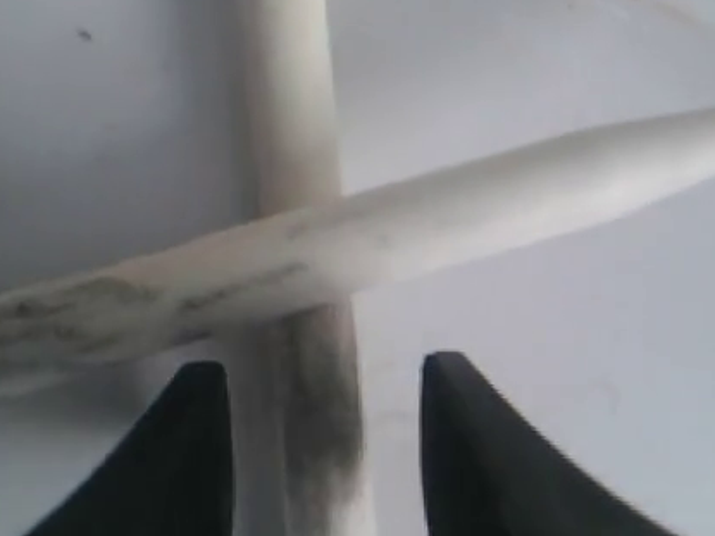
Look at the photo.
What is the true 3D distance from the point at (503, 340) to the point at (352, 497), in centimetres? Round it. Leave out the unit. 4
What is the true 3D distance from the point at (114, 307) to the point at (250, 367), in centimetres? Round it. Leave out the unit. 3
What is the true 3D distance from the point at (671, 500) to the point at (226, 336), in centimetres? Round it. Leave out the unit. 9
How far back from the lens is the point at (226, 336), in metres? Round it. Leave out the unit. 0.14
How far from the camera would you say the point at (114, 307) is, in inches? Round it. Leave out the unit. 4
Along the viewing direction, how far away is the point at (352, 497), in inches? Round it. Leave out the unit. 5
